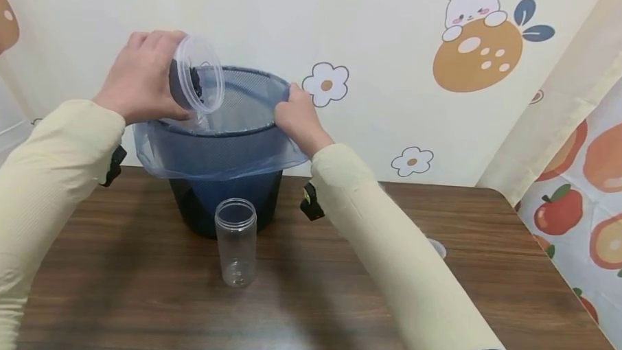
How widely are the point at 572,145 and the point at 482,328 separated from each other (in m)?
0.59

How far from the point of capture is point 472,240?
0.65 meters

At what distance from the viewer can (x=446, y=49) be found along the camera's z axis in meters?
0.59

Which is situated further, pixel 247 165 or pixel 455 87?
pixel 455 87

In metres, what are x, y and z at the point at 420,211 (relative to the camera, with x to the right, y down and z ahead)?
(0.231, 0.088, 0.696)

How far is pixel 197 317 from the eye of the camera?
0.44 metres

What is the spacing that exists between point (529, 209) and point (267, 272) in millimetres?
601

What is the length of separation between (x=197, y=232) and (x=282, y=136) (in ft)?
0.93

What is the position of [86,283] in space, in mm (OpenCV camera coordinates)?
(-352, 187, 454)

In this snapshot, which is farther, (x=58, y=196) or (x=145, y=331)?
(x=145, y=331)

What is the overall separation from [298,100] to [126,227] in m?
0.42

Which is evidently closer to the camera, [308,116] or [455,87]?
[308,116]

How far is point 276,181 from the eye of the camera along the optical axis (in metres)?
0.60

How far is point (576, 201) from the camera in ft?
2.15

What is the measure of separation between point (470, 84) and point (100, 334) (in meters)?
0.76

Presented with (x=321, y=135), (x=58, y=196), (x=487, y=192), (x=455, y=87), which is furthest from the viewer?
(x=487, y=192)

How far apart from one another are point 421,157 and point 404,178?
69 millimetres

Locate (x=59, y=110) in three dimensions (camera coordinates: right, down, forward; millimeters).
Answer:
(-222, -64, 269)

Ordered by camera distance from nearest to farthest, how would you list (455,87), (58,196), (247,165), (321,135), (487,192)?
1. (58,196)
2. (321,135)
3. (247,165)
4. (455,87)
5. (487,192)

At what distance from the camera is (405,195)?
0.75 m

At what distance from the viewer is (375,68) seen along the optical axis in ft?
1.96

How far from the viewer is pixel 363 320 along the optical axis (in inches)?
18.83

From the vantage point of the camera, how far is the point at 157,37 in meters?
0.36
